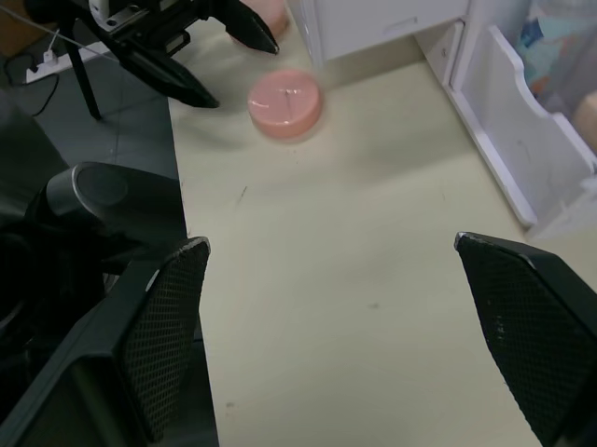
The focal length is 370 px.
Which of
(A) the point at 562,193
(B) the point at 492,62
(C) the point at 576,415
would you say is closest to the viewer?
(C) the point at 576,415

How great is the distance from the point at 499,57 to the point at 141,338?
0.220 meters

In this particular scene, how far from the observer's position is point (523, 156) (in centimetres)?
19.7

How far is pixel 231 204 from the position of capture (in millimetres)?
253

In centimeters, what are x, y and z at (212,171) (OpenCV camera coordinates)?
(-6.3, -3.5, 26.6)

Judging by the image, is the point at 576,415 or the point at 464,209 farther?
the point at 464,209

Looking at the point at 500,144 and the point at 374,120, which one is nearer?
the point at 500,144

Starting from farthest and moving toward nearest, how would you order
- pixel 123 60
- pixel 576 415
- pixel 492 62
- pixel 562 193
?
pixel 123 60 → pixel 492 62 → pixel 562 193 → pixel 576 415

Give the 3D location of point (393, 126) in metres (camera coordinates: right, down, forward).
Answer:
(0.067, -0.066, 0.259)

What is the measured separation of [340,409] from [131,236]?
343 mm

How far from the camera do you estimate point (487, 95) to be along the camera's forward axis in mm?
217

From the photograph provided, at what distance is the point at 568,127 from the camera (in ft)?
0.544

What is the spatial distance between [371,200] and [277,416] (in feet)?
0.453

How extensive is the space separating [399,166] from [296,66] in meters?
0.124

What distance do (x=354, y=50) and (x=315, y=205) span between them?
0.096 metres

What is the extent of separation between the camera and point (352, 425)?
18.5cm

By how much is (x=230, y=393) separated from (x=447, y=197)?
17.3 cm

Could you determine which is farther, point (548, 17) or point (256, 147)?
point (256, 147)

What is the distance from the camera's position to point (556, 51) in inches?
7.28

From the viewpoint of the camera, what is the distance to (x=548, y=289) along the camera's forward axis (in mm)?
67

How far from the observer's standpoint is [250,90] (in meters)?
0.277

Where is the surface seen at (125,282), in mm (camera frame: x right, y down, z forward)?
(-33, 12, 70)

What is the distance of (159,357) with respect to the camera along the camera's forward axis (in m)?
0.069
